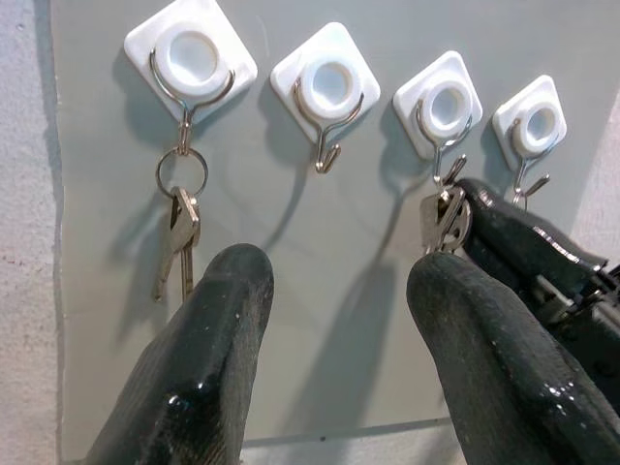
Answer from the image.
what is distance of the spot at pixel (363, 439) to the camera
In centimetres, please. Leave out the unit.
26.0
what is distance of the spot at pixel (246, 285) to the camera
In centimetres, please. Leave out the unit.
8.0
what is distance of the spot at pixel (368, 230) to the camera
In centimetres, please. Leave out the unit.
21.3
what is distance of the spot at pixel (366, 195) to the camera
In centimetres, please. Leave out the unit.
20.7
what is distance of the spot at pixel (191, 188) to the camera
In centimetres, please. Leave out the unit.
17.7
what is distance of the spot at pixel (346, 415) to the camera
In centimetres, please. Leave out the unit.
24.8
